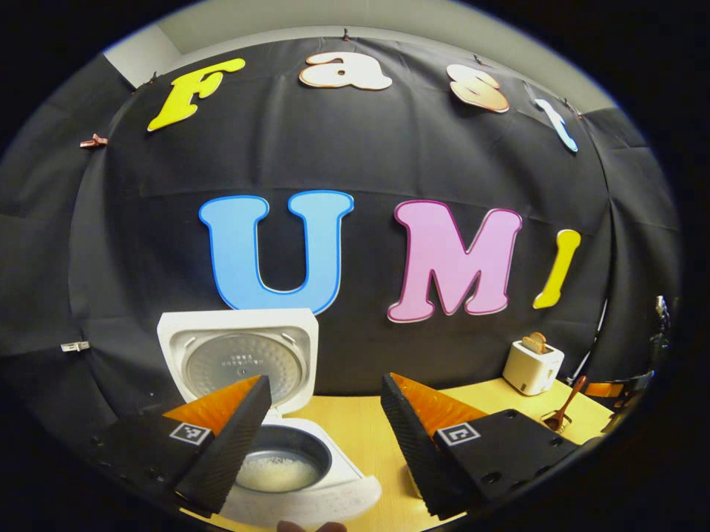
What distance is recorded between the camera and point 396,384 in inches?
4.94

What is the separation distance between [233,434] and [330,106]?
630 millimetres

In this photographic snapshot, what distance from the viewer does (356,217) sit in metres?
0.475

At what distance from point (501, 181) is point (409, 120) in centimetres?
27.9

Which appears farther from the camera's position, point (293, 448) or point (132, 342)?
point (132, 342)

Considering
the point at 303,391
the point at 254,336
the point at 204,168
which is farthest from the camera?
the point at 204,168

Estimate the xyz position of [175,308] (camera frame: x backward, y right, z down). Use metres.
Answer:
(-0.471, -0.456, 0.124)

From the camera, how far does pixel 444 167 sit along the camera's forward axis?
0.468m

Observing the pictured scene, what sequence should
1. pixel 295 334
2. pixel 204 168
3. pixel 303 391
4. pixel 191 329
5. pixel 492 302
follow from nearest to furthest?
pixel 191 329, pixel 295 334, pixel 303 391, pixel 204 168, pixel 492 302

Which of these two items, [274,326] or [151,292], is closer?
[274,326]

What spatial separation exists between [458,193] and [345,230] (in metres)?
0.280

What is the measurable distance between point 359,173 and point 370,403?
0.708 metres

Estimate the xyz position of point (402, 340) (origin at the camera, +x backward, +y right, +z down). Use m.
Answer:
(-0.554, 0.122, 0.207)

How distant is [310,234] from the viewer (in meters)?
0.473

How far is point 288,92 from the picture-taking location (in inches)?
16.69

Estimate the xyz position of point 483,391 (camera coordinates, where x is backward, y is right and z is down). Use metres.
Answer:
(-0.605, 0.450, 0.470)

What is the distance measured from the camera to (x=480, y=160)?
47.5 centimetres

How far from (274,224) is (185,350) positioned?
324 mm

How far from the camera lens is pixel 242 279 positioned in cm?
47.6

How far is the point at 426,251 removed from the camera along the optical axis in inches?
19.47

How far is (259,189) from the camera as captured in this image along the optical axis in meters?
0.445

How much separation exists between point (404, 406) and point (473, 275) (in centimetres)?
49.3

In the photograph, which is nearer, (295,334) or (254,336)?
(254,336)
